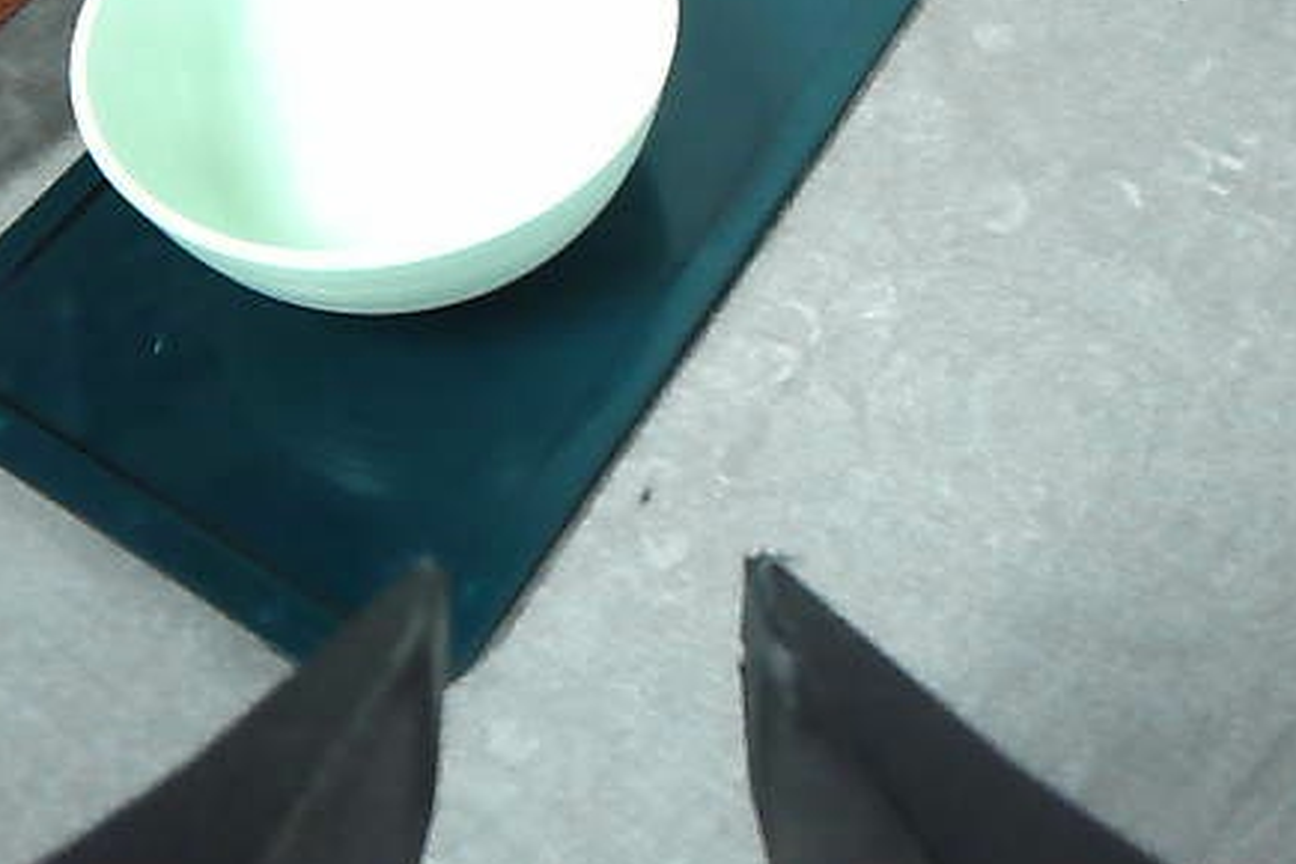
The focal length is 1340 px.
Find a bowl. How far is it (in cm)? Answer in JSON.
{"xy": [367, 70], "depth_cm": 35.1}
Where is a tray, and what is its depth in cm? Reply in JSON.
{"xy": [275, 451], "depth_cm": 31.0}
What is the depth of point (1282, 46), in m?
0.358
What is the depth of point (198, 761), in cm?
8.8
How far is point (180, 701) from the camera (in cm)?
28.4
